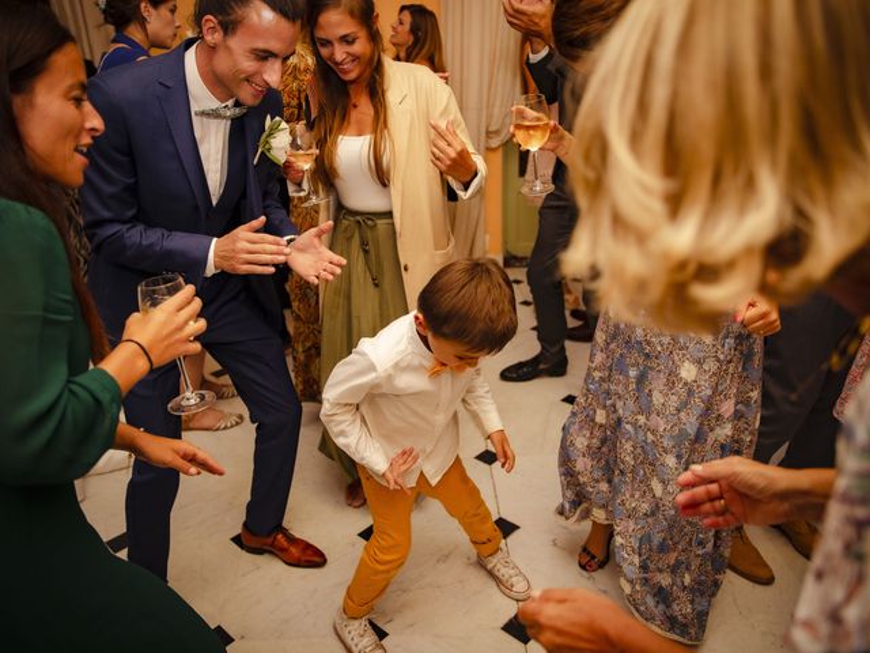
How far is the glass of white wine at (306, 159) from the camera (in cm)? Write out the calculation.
Edge pixels: (294, 123), (311, 207)
Real size: about 29.0 cm
Size in the image = sqrt((311 - 294)^2 + (207 - 123)^2) = 86 px
Focal length: about 660 px
Distance from the camera = focal length * real size / size in the image = 660 * 29.0 / 86 = 222.6 cm
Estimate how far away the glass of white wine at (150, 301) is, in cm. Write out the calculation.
Edge pixels: (156, 276), (193, 414)
Real size: about 32.6 cm
Size in the image = sqrt((193 - 156)^2 + (414 - 276)^2) = 143 px
Distance from the camera = focal length * real size / size in the image = 660 * 32.6 / 143 = 150.5 cm
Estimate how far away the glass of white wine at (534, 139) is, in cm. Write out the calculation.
Edge pixels: (532, 93), (532, 198)
Real size: about 33.3 cm
Size in the image = 198 - 93 = 105 px
Distance from the camera = focal length * real size / size in the image = 660 * 33.3 / 105 = 209.3 cm
